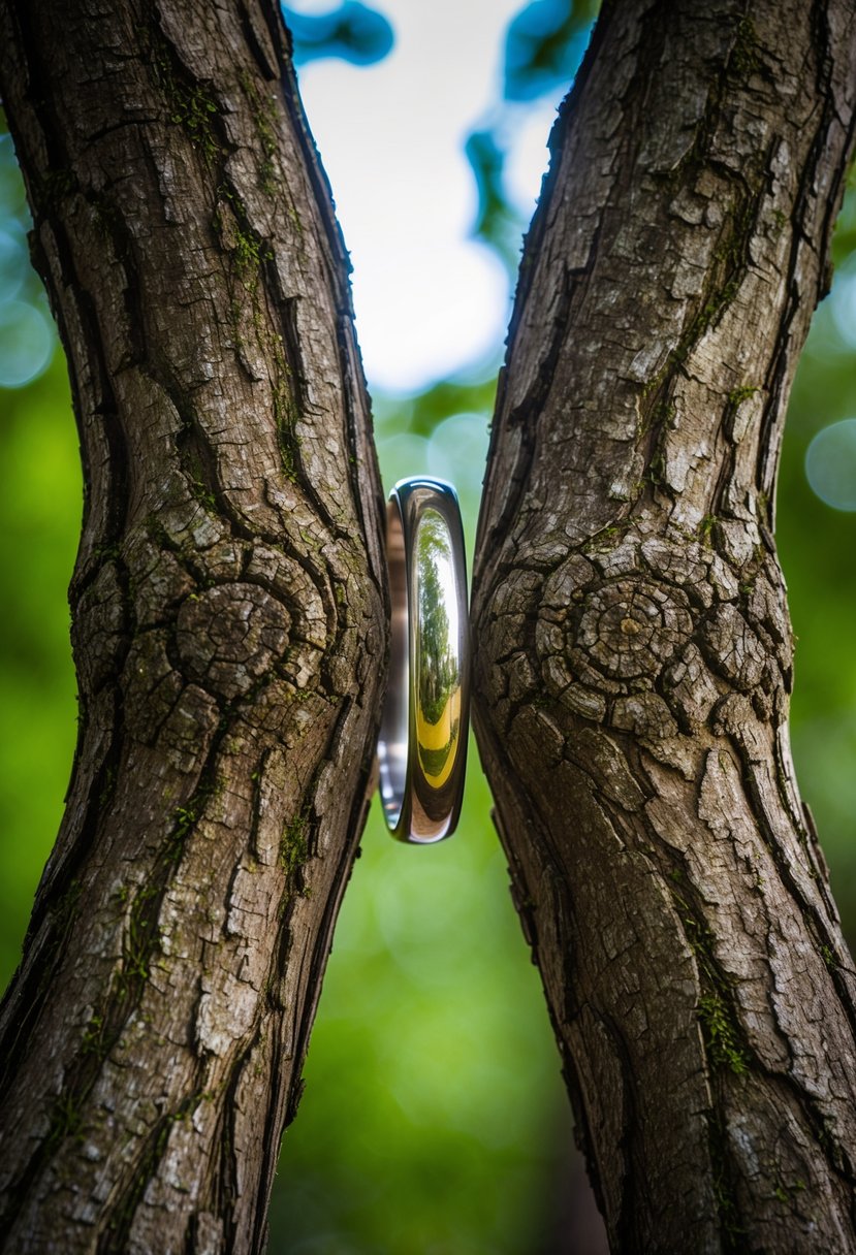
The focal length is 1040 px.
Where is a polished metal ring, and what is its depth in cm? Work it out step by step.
Position in the image: (425, 663)
Edge pixels: (423, 843), (429, 480)
Apparent span = sqrt((429 - 423)^2 + (843 - 480)^2) = 363 px
True span ≈ 2.2 cm
Depth = focal length * true span / apparent span = 1040 * 2.2 / 363 = 6.3 cm
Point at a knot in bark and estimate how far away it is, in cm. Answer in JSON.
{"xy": [231, 637], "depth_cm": 5.5}
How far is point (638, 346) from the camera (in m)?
0.064
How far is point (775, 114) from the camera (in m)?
0.065
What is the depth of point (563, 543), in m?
0.061
